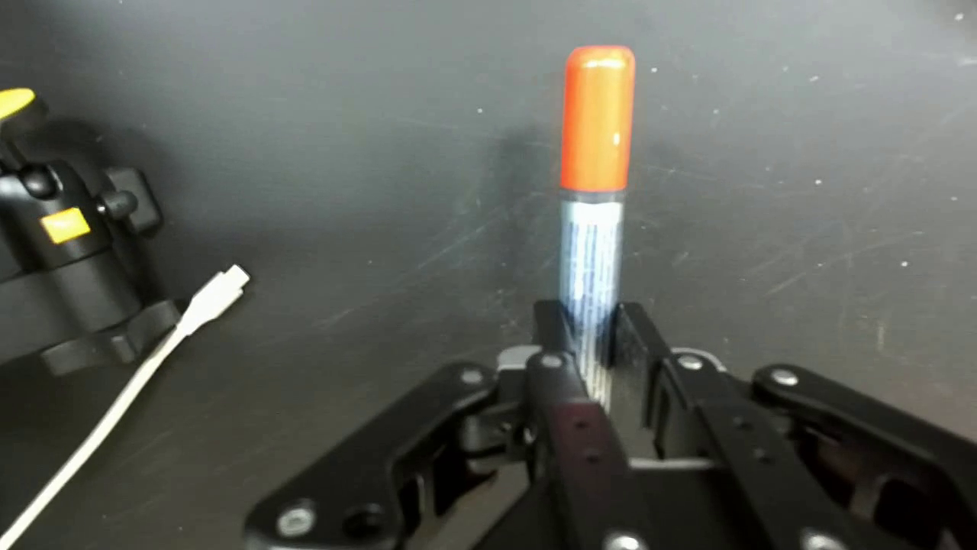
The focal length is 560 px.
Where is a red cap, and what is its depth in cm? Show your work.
Pixel: (598, 94)
Edge pixels: (594, 191), (601, 46)
Span in pixels = √((601 - 594)² + (191 - 46)²) = 145 px
Actual span ≈ 3.7 cm
Distance = focal length × actual span / span in pixels = 560 × 3.7 / 145 = 14.3 cm
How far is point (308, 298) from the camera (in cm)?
23.0
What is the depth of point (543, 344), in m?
0.14
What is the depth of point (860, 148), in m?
0.22
